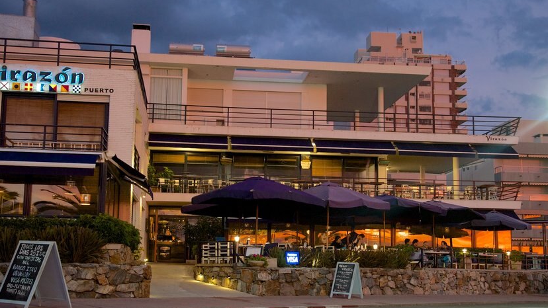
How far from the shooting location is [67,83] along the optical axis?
23287 mm

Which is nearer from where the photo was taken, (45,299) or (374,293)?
(45,299)

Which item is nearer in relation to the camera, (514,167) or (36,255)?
(36,255)

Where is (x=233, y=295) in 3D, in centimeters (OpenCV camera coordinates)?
(-104, 370, 1790)

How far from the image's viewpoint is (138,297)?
16.2 m

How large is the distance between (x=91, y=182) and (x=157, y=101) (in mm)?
14175

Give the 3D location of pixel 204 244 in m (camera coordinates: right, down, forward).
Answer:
(-2.35, 3.07, 23.36)

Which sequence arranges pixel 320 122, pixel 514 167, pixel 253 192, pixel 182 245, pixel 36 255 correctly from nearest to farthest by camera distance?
pixel 36 255 → pixel 253 192 → pixel 182 245 → pixel 320 122 → pixel 514 167

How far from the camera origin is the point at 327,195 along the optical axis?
2142 centimetres

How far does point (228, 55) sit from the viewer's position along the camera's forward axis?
38.8 m

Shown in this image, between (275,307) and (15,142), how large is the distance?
1225cm

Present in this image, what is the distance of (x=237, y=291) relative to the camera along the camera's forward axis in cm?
1909

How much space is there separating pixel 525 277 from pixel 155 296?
14.2 m

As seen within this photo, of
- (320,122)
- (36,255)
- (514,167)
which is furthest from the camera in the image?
(514,167)

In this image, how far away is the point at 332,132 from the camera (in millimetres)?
33737

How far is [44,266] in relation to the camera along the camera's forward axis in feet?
41.8

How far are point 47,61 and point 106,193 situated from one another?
6.46m

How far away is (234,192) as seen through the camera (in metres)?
20.0

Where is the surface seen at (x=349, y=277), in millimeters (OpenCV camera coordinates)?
(2018, 3305, 18314)

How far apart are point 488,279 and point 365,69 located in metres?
14.5

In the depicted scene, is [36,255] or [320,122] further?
[320,122]

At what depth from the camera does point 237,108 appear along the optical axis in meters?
35.6

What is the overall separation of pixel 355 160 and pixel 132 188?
1462 centimetres
